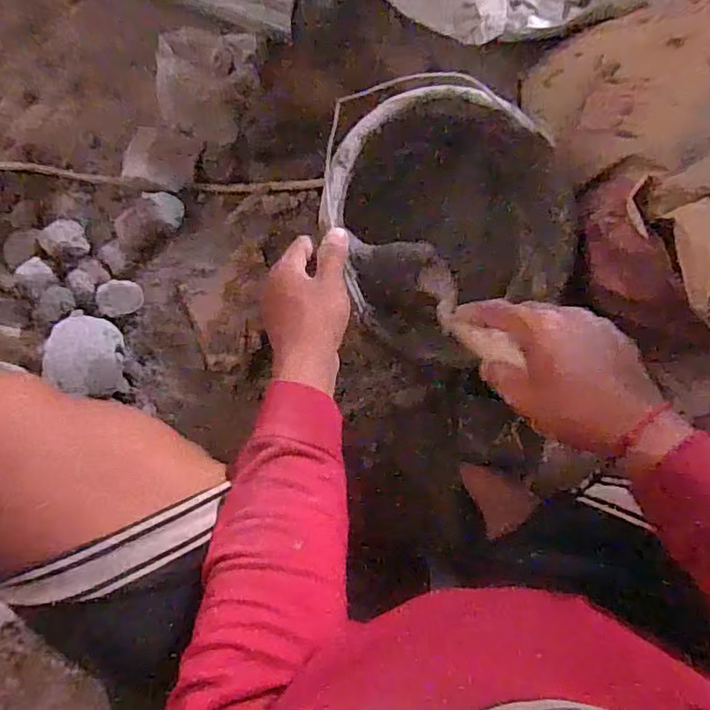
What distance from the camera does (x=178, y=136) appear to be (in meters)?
0.64

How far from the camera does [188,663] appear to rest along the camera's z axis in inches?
12.76

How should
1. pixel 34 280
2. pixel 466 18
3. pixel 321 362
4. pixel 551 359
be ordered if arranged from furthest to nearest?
pixel 34 280 → pixel 466 18 → pixel 321 362 → pixel 551 359

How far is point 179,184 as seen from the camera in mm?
638

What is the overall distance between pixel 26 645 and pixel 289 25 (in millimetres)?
786

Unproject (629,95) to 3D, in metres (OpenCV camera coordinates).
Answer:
(0.238, -0.225, 0.512)

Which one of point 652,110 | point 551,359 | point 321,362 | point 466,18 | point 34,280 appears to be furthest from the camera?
point 34,280

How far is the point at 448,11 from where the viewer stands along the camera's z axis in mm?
566

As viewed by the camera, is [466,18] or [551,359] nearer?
[551,359]

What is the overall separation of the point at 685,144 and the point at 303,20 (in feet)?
1.28

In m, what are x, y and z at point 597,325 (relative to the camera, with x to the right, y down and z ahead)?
(0.161, -0.019, 0.389)

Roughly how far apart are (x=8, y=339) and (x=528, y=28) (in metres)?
0.64

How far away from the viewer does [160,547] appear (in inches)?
14.45

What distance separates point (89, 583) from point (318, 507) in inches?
5.75

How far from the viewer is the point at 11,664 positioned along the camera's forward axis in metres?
0.70

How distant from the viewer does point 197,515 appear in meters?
0.38

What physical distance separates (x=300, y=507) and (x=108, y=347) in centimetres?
37.9

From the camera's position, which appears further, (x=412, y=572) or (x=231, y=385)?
(x=231, y=385)

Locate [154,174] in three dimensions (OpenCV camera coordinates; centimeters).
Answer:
(-22.0, -19.7, 63.1)

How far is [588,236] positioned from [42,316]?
0.57 meters

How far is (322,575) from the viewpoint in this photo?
36.5 centimetres

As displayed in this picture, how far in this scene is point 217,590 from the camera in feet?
1.13
